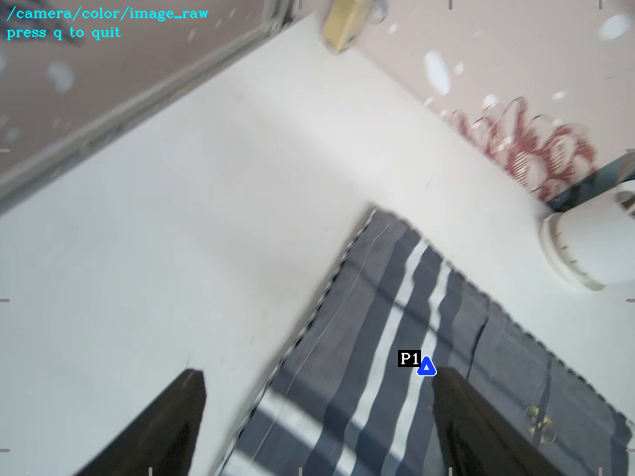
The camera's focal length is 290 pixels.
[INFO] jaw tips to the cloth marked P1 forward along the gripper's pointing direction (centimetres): 12.9
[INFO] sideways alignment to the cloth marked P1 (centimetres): right by 10.4
